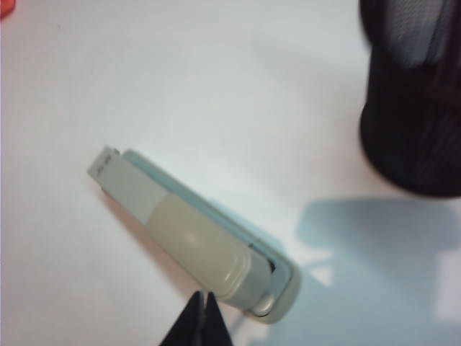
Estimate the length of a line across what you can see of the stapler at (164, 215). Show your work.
Actual size ~ 16.9 cm
Edge pixels: (92, 164), (290, 306)
Size in pixels = sqrt((290 - 92)**2 + (306 - 164)**2) = 244 px
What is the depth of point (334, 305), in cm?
18.5
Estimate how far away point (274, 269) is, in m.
0.19
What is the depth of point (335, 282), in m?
0.19
